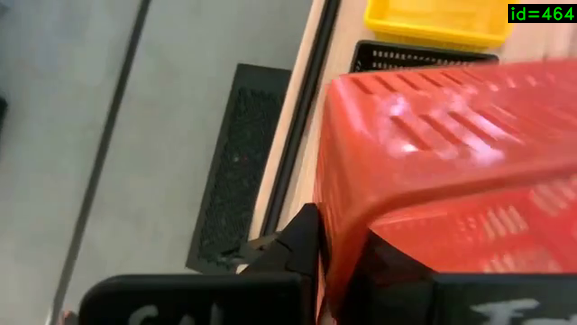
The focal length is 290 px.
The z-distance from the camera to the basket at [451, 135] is 6.8 cm.
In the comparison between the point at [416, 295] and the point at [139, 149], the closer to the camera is the point at [416, 295].
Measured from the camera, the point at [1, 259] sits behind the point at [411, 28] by 158.4 cm.
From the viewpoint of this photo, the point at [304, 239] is 7.5 cm away.
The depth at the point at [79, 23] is 192.8 cm.
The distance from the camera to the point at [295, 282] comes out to 3.5 cm.
